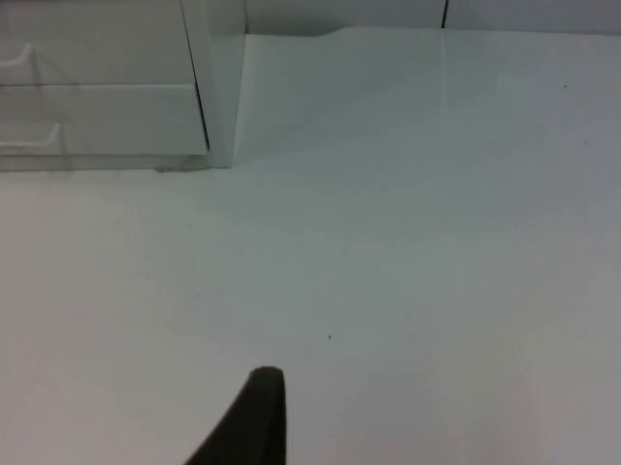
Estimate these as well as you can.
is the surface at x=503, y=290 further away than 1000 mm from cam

no

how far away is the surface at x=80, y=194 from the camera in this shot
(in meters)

about 0.545 m

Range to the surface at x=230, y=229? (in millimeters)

about 517 mm

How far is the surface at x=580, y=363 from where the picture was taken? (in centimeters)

about 43.1 cm

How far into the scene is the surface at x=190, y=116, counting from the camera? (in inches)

about 20.2 in

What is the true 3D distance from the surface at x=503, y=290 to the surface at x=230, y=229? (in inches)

about 9.2 in

